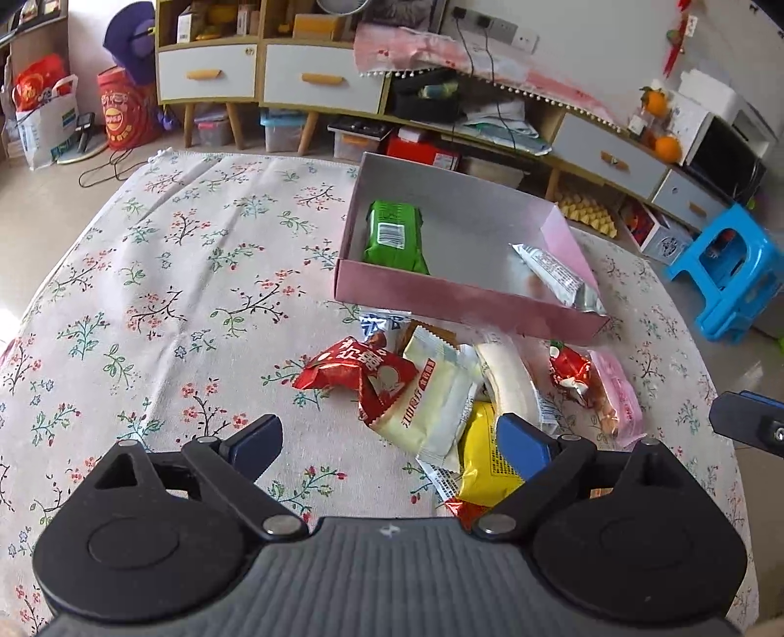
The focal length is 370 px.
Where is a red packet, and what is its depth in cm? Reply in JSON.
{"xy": [362, 364], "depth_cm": 20.9}
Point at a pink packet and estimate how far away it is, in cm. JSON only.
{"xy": [618, 392], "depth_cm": 26.3}
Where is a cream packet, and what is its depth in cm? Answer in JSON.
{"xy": [431, 392], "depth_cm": 22.9}
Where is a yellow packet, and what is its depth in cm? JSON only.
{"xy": [484, 455], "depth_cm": 20.0}
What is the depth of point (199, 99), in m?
0.866
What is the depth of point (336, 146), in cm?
105.3
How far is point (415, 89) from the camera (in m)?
0.855
